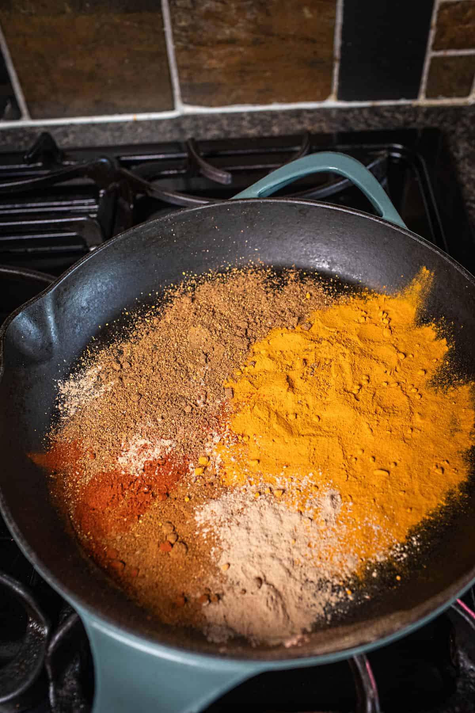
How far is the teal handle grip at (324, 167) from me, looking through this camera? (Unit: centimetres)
Roughly 49.9cm from the viewpoint.

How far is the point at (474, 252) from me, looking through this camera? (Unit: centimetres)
Roughly 53.9cm from the viewpoint.

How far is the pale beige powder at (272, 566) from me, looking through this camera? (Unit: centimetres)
Roughly 37.5cm from the viewpoint.

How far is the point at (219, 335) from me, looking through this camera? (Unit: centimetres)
Roughly 47.6cm from the viewpoint.

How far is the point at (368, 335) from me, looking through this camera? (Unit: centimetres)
Roughly 46.7cm from the viewpoint.

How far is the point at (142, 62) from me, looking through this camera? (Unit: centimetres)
Roughly 62.7cm from the viewpoint.

